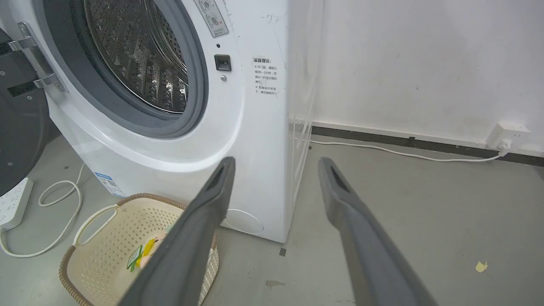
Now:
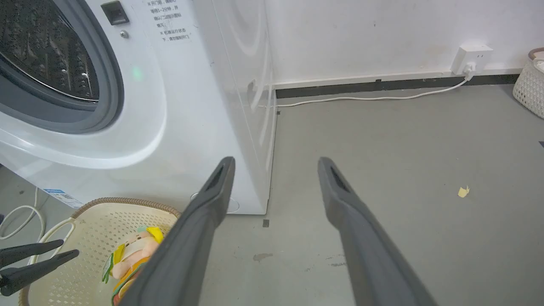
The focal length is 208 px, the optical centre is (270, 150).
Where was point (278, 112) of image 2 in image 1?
[310, 147]
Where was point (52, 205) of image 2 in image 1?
[92, 186]
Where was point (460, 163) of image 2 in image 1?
[482, 237]
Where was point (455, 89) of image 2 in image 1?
[488, 161]
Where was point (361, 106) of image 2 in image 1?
[391, 158]
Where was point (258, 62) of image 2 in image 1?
[308, 105]
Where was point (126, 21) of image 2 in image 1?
[229, 70]
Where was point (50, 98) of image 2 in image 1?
[131, 101]
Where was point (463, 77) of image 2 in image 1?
[497, 152]
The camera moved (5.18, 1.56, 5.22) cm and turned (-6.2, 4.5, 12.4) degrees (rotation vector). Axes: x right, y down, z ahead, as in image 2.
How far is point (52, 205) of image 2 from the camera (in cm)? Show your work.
In image 1: (92, 186)
Lens distortion: too large to triangulate
Estimated depth ≈ 68.9 cm
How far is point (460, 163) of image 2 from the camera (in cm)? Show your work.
In image 1: (482, 237)
Lens distortion: too large to triangulate
Estimated depth ≈ 56.3 cm
